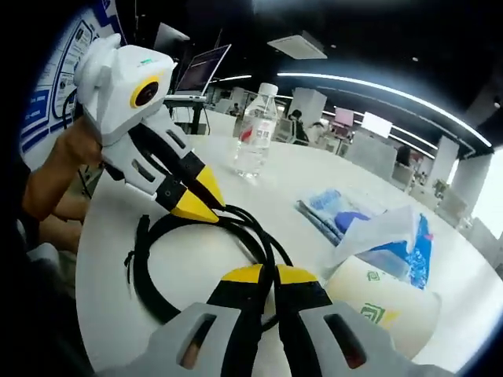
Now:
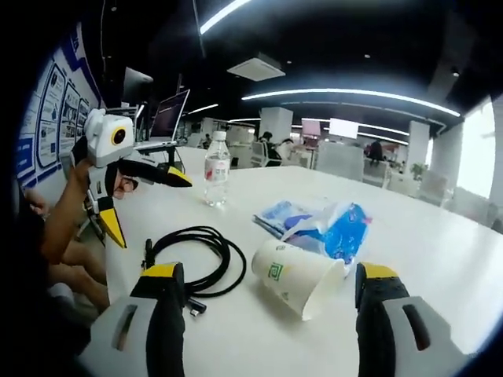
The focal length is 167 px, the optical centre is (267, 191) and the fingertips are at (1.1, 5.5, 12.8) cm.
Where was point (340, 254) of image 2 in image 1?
[411, 279]
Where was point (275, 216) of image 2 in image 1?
[324, 207]
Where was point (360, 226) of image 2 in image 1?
[425, 243]
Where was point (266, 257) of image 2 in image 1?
[352, 288]
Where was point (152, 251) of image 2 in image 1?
[148, 237]
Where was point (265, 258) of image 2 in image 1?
[350, 291]
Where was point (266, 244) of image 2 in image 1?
[351, 267]
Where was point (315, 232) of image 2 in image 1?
[397, 247]
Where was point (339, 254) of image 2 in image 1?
[410, 278]
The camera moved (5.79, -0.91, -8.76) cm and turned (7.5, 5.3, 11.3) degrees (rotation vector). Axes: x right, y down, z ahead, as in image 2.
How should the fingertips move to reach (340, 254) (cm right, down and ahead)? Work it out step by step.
Match in image 1: (411, 279)
Lens distortion: too large to triangulate
Depth by eye: about 19.4 cm
Right of the camera: about 9.6 cm
Down from the camera: about 8.4 cm
Offset = (right, down, depth) - fingertips = (9.6, 8.4, 19.4) - (1.1, 5.5, 12.8) = (8.5, 2.9, 6.6) cm
If I closed now, would that point be between the fingertips? no
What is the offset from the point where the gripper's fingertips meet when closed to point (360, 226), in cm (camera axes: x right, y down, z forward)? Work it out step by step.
Match in image 1: (425, 243)
Lens distortion: too large to triangulate
Depth by eye: about 23.1 cm
Right of the camera: about 14.6 cm
Down from the camera: about 5.6 cm
Offset = (right, down, depth) - fingertips = (14.6, 5.6, 23.1) - (1.1, 5.5, 12.8) = (13.5, 0.1, 10.3) cm
If I closed now, would that point be between the fingertips? no
